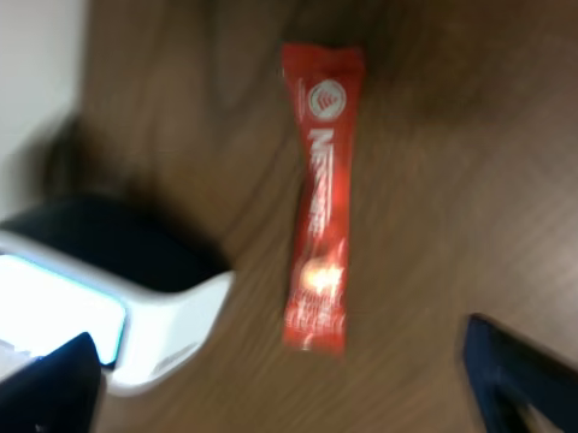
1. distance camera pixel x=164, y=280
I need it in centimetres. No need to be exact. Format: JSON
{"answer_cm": 20}
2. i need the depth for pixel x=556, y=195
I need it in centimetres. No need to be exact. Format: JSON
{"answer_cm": 14}
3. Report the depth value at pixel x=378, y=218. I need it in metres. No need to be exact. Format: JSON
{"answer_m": 0.18}
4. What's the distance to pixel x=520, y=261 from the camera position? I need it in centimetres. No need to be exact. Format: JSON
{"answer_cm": 16}
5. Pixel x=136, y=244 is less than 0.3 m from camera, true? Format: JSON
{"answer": true}
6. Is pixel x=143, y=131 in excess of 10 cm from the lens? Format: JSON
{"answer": true}
